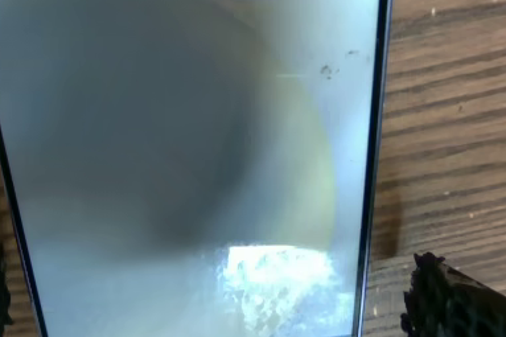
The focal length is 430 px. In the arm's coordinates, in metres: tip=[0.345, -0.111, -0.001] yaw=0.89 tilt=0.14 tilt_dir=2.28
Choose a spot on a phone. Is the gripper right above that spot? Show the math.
Phone: pixel (179, 9)
Where the gripper would land: (209, 279)
Error right in the image ≈ -0.006 m
Error up in the image ≈ 0.058 m
Image right, in the arm's axes = (cos(yaw), sin(yaw)) = (cos(0.89), sin(0.89)) = (0.629, 0.777)
Image up, in the arm's axes = (-sin(yaw), cos(yaw)) = (-0.777, 0.629)
Move = error right × image right + error up × image up = -0.006 × (0.629, 0.777) + 0.058 × (-0.777, 0.629) = (-0.049, 0.032) m
Goal = tip + move = (0.345, -0.111) + (-0.049, 0.032) = (0.296, -0.079) m
Length of the move = √((-0.049)² + 0.032²) = 0.059 m
Lined up (within 0.02 m)? 0.059 ≥ 0.02, so no
